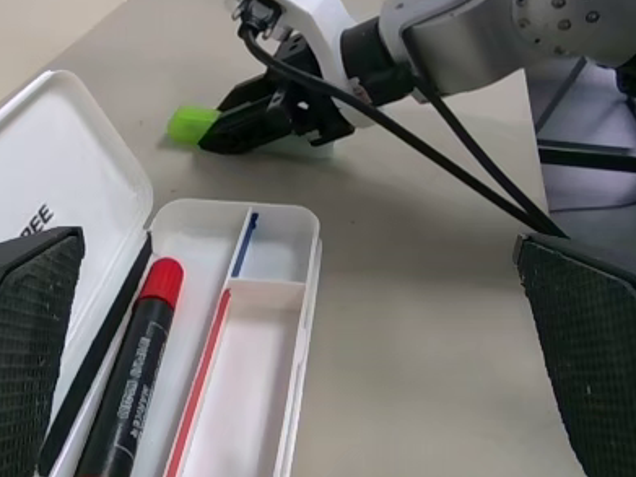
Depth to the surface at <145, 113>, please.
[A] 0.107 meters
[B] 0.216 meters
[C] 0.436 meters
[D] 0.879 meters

C

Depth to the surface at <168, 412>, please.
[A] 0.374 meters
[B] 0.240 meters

B

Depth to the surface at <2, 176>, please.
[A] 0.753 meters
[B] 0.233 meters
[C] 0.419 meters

B

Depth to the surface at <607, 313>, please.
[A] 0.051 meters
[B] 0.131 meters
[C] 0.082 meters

C

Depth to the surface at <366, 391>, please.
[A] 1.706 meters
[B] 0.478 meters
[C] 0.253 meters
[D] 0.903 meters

C

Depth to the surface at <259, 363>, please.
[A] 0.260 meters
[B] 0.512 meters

A

